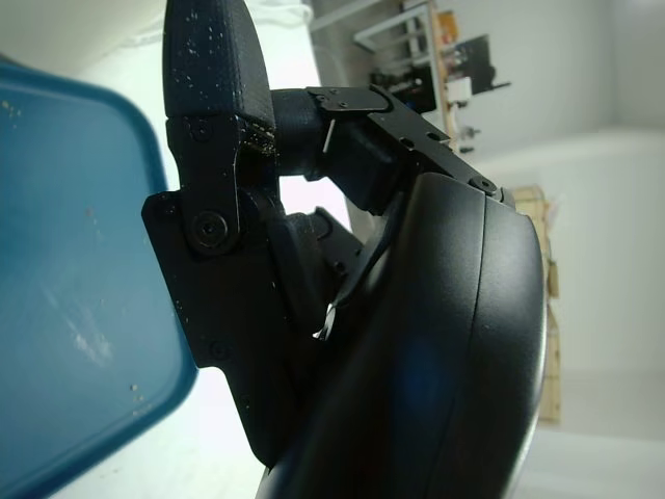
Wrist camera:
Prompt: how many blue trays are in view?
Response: Just one

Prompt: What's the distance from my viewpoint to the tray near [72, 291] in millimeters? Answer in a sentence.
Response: The distance from the camera to the tray near [72, 291] is 197mm.

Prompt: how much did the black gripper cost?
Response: I can't tell the gripper's price from a photo.

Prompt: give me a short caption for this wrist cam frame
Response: Black robot gripper beside a blue tray

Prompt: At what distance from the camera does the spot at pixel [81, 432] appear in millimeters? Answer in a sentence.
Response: The distance between the lens and the spot at pixel [81, 432] is 197mm.

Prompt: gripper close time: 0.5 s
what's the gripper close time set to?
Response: The gripper close time is 0.5 s.

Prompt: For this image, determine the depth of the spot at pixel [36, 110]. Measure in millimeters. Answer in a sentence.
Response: From the lens, the spot at pixel [36, 110] is about 186mm away.

